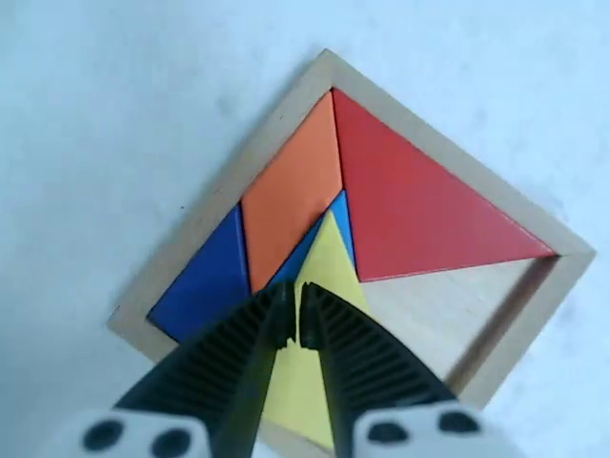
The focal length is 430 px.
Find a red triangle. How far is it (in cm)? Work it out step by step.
Position in the image: (420, 221)
Edges: (362, 280), (445, 168)
Size in pixels = √((445 − 362)² + (280 − 168)²) = 139 px
Physical size ≈ 4.8 cm
Depth = focal length × physical size ÷ size in pixels = 430 × 4.8 ÷ 139 = 14.8 cm
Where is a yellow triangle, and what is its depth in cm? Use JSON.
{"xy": [295, 405], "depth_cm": 14.4}
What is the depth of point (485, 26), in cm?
15.9
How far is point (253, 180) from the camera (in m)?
0.148
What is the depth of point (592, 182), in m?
0.160
